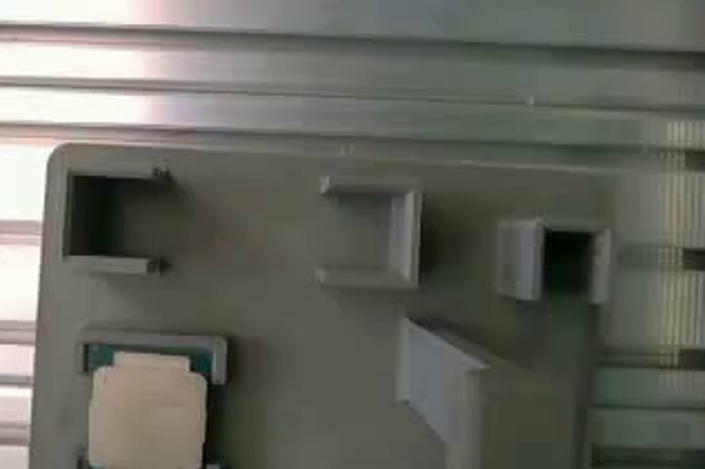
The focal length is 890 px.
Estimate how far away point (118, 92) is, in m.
0.35
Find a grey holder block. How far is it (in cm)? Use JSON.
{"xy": [545, 258], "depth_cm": 33.5}
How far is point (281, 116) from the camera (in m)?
0.35
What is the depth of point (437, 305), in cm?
34.4
